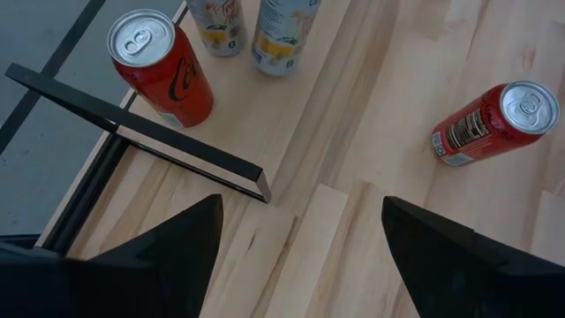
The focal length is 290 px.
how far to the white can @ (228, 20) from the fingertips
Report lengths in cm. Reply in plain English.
About 26.3 centimeters.
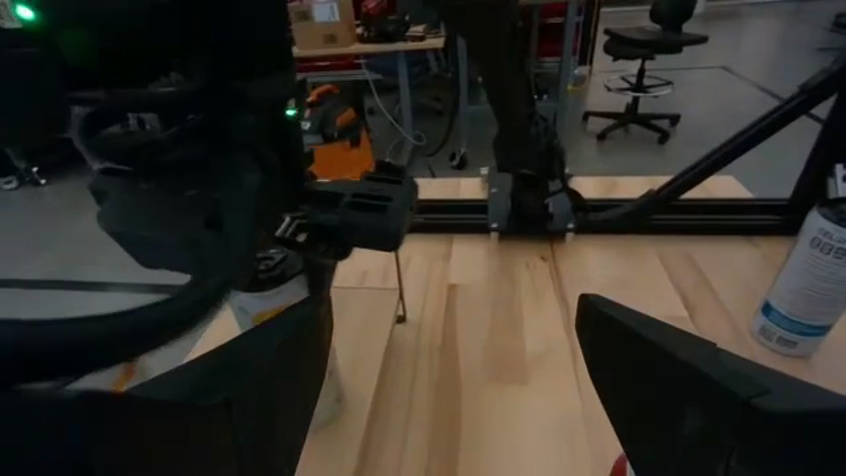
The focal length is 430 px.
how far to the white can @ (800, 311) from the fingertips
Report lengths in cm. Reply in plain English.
About 44.3 centimeters.
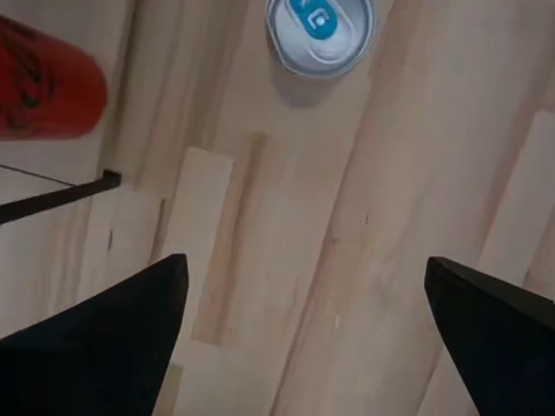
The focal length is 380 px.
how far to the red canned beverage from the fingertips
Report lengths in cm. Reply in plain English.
About 16.4 centimeters.
